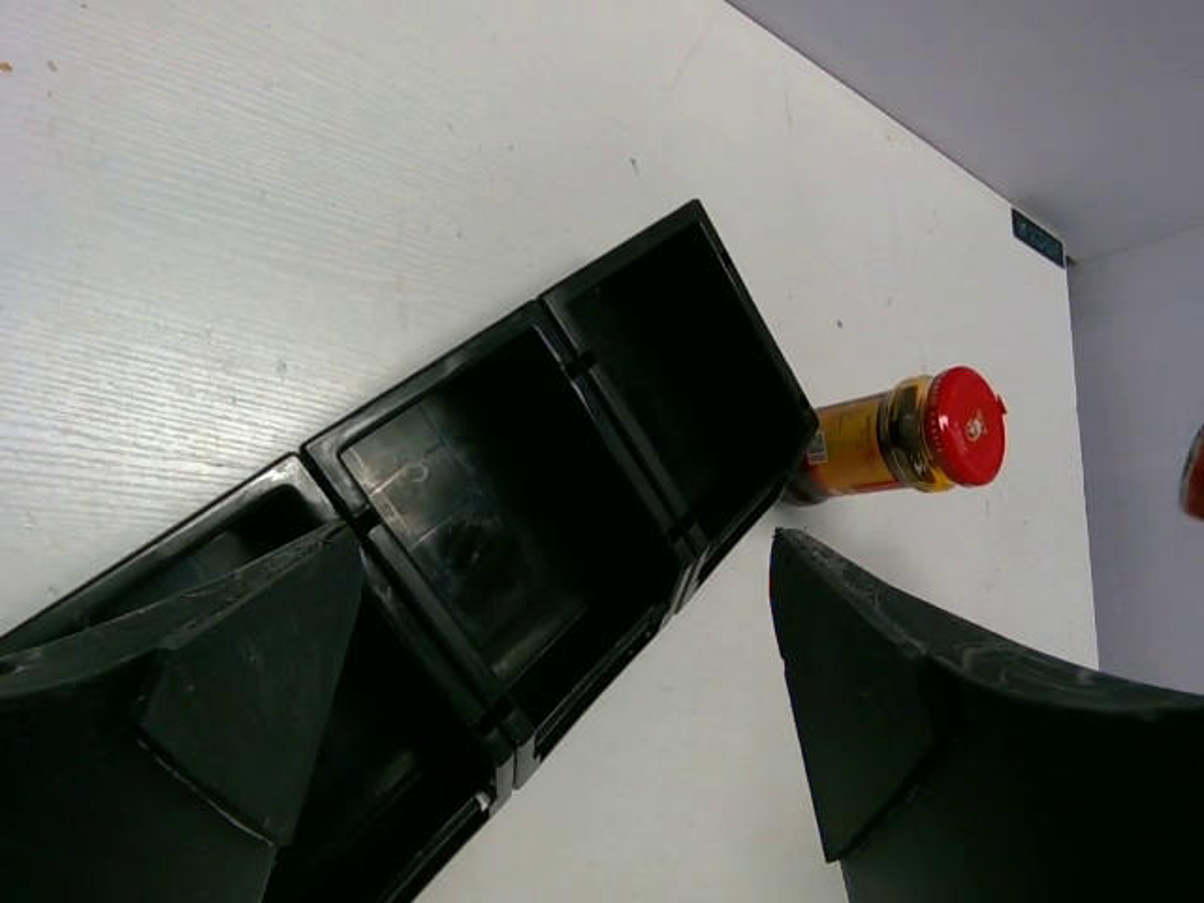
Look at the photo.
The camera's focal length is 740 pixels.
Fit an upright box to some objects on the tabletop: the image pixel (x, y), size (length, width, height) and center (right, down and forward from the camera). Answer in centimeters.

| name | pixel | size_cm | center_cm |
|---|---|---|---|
| black plastic bin | [490, 484] | [16.3, 11.6, 8.1] | [-4.6, 4.1, 33.2] |
| black plastic bin | [672, 341] | [16.7, 11.6, 8.2] | [3.3, -2.4, 39.9] |

